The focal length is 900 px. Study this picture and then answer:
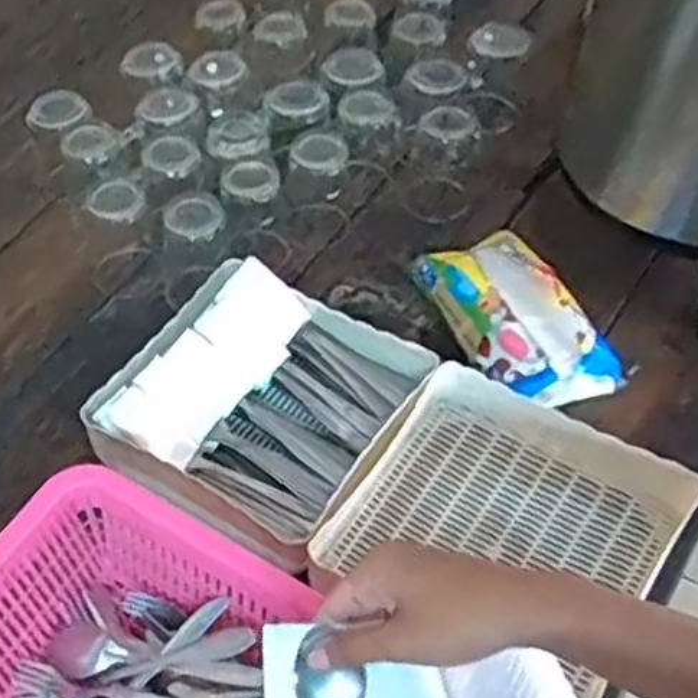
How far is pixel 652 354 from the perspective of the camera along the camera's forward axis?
0.806 m

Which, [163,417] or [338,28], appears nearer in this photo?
[163,417]

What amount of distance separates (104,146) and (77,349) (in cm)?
19.7

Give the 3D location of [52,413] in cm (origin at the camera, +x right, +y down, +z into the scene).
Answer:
(-25.8, 5.5, 75.8)

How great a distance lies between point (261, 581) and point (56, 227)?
0.503 metres

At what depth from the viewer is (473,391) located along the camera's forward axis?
2.400ft

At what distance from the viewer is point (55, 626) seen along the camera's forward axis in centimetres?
58.5

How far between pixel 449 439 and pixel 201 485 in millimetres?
202

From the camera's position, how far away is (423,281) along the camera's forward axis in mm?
836

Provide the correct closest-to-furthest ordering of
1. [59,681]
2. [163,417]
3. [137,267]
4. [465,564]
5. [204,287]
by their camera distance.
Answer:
[465,564], [59,681], [163,417], [204,287], [137,267]

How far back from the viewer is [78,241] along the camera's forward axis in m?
0.872

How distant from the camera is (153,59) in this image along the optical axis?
93.9 centimetres

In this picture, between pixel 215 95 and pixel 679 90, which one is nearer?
pixel 679 90

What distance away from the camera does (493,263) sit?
0.805m

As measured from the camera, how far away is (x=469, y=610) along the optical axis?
1.360 ft

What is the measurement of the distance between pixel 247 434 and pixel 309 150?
281 mm

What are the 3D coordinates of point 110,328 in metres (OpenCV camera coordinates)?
(-0.222, -0.019, 0.824)

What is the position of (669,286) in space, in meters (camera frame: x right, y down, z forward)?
(0.261, -0.048, 0.796)

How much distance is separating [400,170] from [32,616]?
57.0cm

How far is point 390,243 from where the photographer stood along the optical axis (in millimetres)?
892

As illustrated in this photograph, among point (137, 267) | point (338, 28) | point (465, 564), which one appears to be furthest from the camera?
point (338, 28)

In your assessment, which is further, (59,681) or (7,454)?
(7,454)

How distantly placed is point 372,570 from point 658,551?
34.1cm
